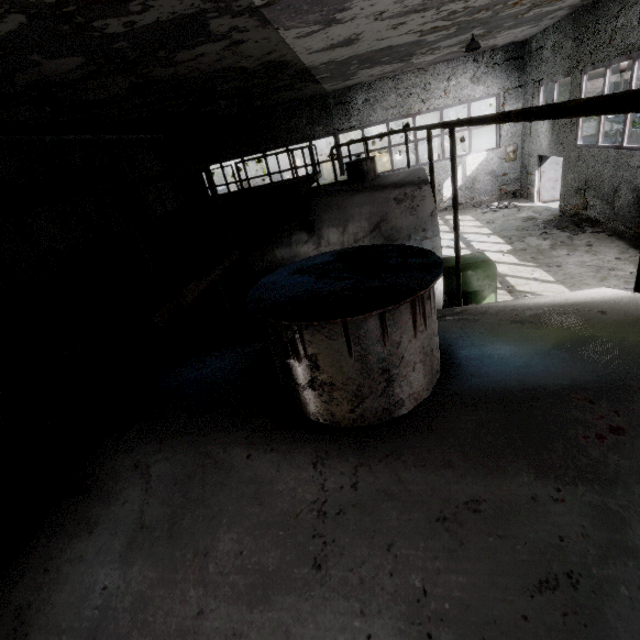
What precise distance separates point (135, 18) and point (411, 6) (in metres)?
5.76

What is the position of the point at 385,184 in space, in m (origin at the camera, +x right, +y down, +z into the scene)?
(1.45, -3.01, 7.74)

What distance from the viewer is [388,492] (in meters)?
1.13

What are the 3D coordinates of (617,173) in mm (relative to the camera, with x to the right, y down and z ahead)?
(9385, -4637, 11132)

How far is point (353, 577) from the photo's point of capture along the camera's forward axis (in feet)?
3.32

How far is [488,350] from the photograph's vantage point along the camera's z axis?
151 cm

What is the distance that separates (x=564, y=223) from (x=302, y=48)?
11037mm

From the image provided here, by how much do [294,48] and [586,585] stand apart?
10.7m

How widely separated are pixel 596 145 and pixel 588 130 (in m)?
2.37

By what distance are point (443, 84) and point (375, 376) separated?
66.3ft

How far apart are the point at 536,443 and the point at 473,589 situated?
18.4 inches

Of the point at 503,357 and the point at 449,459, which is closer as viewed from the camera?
the point at 449,459

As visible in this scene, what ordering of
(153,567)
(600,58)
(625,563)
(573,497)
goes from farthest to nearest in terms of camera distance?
(600,58) > (153,567) > (573,497) > (625,563)

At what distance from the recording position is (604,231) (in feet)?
39.9

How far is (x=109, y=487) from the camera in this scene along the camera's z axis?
137cm

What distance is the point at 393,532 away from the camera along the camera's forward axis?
41.4 inches

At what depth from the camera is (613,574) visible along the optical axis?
0.90 metres

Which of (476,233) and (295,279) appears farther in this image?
(476,233)

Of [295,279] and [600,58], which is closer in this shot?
[295,279]

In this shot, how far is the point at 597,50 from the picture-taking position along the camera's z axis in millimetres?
11159

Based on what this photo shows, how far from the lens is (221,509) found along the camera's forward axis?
1.21 meters

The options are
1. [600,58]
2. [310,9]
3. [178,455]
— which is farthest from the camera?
[600,58]

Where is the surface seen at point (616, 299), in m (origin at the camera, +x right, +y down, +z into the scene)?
(1.42, -0.10, 1.71)
